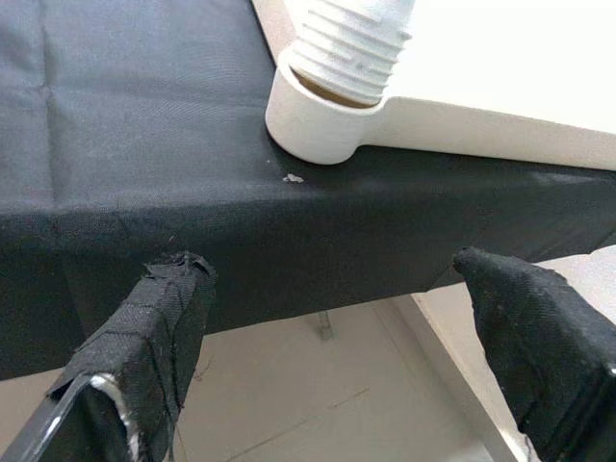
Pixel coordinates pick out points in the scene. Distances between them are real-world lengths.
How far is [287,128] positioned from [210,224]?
0.203 feet

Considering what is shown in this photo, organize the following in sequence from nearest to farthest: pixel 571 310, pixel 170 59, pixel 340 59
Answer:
pixel 571 310 < pixel 340 59 < pixel 170 59

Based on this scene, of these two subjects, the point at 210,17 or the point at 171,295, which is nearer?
the point at 171,295

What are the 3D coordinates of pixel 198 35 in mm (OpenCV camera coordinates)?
(-70, -126, 248)

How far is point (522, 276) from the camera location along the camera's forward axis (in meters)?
0.08

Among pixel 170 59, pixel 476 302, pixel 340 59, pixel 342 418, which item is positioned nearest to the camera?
pixel 476 302

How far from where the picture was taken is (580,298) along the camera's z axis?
0.07 m

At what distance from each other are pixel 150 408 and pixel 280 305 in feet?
0.58

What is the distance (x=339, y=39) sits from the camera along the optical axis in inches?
6.16

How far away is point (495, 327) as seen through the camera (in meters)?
0.09

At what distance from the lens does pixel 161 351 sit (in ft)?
0.23

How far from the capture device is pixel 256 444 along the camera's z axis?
2.514 ft

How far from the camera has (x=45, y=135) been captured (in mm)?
162

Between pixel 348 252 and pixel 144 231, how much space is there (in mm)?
119

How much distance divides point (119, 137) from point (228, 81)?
8.0 centimetres

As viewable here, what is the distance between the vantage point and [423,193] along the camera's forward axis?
0.23 m

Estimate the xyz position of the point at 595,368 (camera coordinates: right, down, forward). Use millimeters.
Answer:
(46, 22, 62)

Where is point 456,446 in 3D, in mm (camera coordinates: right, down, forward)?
(336, 484, 880)

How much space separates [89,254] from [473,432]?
100.7 cm

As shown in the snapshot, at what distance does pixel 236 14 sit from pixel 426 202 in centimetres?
19.1

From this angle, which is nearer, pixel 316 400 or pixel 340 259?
pixel 340 259

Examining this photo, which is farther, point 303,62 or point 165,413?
point 303,62

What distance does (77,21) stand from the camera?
21.3 cm
